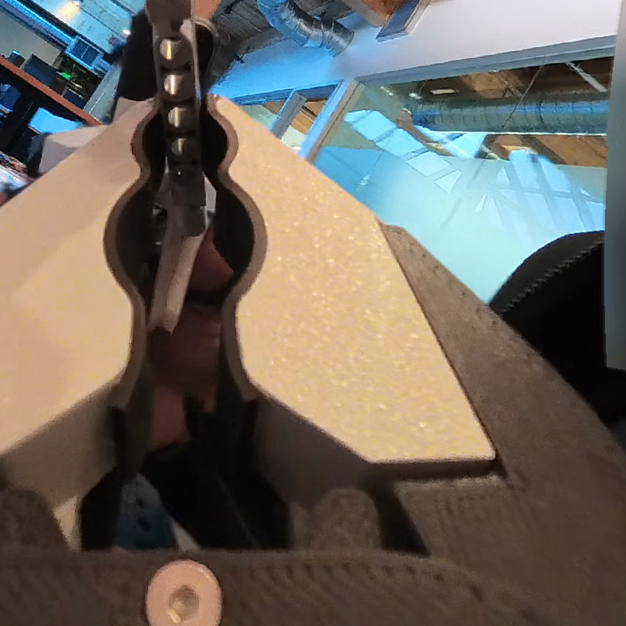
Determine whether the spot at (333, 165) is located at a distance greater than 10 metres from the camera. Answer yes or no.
no
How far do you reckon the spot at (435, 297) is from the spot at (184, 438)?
0.198 metres
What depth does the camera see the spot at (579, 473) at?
0.074 metres
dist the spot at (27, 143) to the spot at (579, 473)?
3.396 metres
